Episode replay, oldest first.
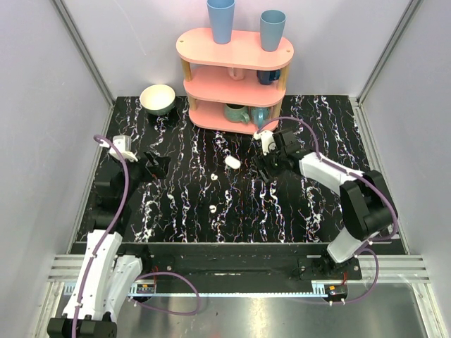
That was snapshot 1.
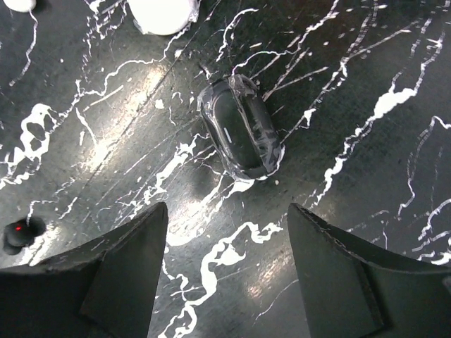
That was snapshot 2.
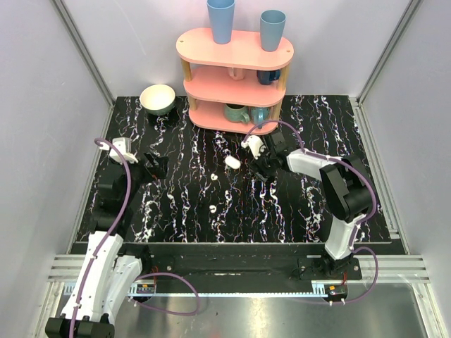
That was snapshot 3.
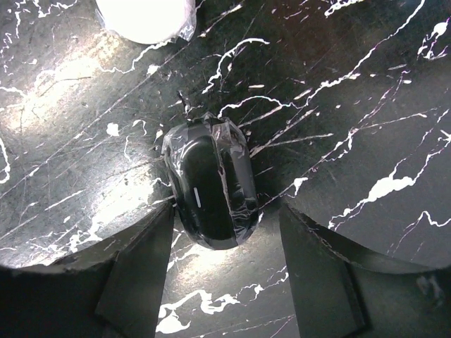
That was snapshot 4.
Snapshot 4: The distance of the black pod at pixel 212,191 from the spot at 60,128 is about 3.3 inches.
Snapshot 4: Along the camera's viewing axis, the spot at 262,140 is 5.8 inches out.
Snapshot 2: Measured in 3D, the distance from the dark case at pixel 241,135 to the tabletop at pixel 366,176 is 3.7 inches.
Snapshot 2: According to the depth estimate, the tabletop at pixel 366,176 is 7.5 inches from the camera.
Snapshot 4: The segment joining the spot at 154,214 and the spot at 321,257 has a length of 2.9 inches.
